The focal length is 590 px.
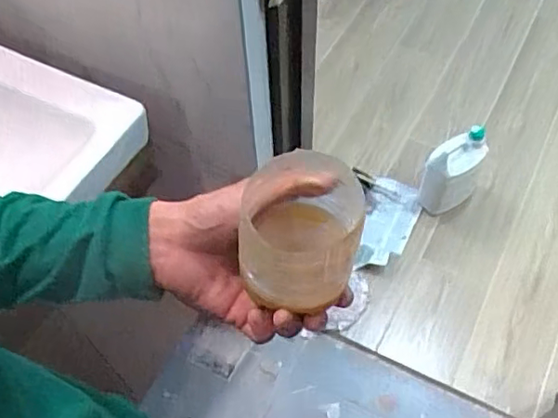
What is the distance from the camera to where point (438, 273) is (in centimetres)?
170.4

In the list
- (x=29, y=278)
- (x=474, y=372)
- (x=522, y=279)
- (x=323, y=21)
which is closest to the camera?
(x=29, y=278)

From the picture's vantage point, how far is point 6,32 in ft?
3.40

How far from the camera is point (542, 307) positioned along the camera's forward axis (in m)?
1.71

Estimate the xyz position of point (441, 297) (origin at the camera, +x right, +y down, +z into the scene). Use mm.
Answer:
(463, 252, 1660)

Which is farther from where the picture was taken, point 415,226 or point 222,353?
point 415,226

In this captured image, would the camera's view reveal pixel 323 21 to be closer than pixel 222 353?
No

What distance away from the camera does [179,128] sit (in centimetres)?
109.4

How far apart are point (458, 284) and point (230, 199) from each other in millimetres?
1410

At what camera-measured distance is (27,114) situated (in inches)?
35.71

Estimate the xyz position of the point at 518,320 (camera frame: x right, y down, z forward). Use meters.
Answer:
(0.687, 0.318, 1.661)

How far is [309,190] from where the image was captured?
407 mm

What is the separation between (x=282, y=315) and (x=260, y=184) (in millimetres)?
88

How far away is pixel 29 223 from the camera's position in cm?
41.4

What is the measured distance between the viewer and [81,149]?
902 millimetres

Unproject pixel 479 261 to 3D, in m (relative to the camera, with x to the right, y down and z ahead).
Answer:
(0.609, 0.159, 1.770)

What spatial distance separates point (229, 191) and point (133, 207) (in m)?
0.07

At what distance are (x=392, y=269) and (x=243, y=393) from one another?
0.56 metres

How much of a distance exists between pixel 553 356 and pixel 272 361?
769 mm

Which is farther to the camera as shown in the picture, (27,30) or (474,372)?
(474,372)

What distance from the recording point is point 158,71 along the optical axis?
0.97 meters

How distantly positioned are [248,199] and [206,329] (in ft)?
4.11

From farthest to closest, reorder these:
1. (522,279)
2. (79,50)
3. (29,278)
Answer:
(522,279)
(79,50)
(29,278)
